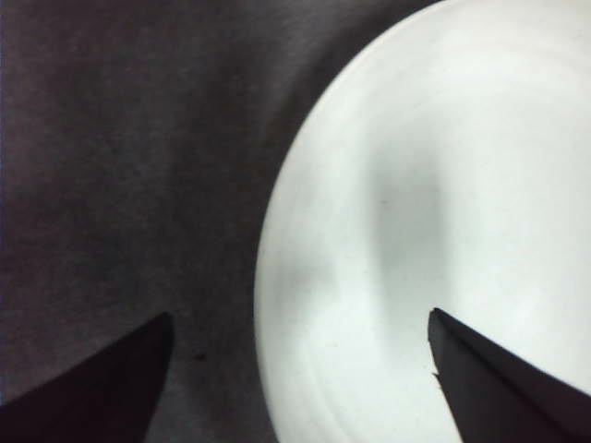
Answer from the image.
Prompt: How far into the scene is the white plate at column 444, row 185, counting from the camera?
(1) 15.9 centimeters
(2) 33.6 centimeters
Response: 1

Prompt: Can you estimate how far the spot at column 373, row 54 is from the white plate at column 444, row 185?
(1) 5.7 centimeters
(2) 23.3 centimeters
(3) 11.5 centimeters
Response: 1

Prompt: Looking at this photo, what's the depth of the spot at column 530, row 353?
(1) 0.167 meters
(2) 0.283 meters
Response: 1

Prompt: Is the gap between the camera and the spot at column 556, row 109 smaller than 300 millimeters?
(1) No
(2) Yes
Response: 2

